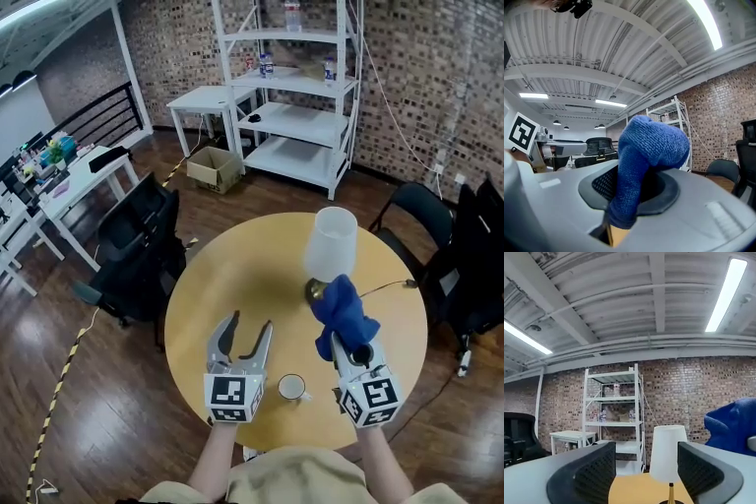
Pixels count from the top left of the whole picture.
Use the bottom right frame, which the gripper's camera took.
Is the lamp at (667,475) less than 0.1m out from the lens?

no

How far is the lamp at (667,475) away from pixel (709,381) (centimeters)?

I'd say 241.4cm.

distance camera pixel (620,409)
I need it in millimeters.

That's 2360mm.

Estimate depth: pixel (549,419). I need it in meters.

The camera is 2.767m from pixel (549,419).

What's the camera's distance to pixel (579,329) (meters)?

2.071m.

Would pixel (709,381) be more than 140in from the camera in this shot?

no

